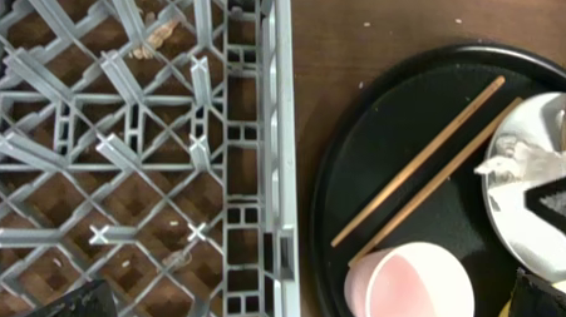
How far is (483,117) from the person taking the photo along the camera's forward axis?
386 mm

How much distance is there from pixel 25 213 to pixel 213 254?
13.6 centimetres

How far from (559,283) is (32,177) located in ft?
1.428

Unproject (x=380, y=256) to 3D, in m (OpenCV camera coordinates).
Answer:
(0.068, 0.068, 0.278)

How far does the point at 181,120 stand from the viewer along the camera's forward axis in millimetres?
329

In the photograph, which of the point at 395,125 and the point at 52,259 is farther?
the point at 395,125

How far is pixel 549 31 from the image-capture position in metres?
0.423

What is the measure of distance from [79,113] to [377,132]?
0.245 metres

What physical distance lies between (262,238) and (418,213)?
143mm

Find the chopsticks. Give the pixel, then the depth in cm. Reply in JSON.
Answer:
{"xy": [414, 166], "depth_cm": 36.5}

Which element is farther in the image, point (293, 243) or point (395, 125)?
point (395, 125)

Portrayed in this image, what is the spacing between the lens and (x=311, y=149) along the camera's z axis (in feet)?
1.175

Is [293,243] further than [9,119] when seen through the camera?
No

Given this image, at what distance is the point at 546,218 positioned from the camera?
285 millimetres

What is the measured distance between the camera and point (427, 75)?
38.5cm

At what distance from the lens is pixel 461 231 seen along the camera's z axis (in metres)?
0.361

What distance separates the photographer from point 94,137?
32.4cm

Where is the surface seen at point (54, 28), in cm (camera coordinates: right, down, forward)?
(-17.0, -9.8, 31.7)
